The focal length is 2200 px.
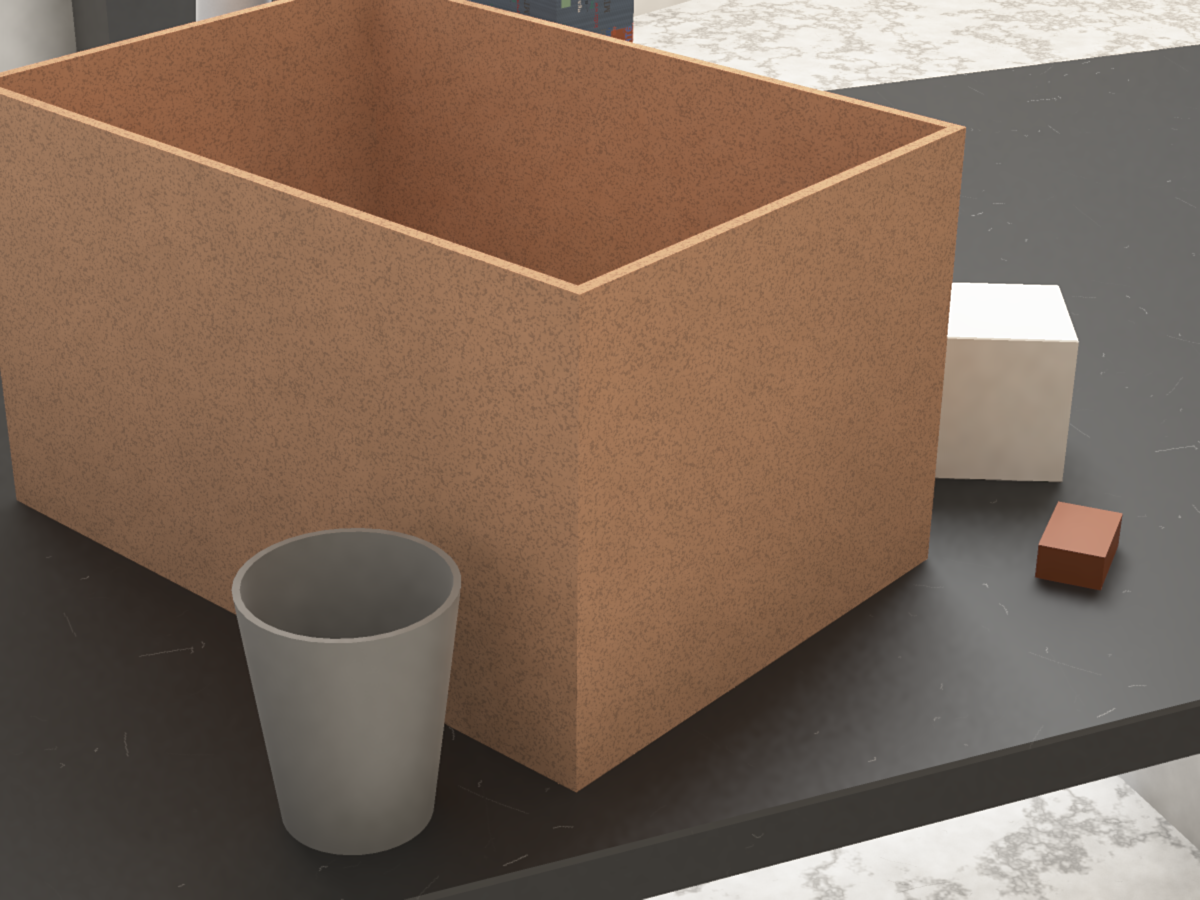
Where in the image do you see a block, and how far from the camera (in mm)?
(1078, 545), 1050 mm

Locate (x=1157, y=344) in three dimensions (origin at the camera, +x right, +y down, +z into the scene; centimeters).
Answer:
(33.2, -6.3, 130.8)

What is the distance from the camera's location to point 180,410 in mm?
994

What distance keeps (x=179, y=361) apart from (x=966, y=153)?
802mm

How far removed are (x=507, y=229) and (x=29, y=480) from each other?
0.931 ft

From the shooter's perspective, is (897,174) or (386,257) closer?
(386,257)

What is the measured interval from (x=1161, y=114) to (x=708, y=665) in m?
0.92

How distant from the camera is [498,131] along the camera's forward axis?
45.77 inches

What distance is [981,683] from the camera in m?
0.97

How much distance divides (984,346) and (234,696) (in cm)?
41.9

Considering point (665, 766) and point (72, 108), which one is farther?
point (72, 108)

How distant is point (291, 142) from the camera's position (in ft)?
3.87

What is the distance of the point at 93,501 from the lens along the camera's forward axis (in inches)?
42.11

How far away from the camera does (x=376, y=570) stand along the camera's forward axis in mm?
880

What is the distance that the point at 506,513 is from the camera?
86.7cm

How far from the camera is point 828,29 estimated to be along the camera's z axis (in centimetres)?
461.4

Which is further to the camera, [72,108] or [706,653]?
[72,108]

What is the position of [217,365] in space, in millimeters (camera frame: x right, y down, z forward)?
(-168, -37, 963)
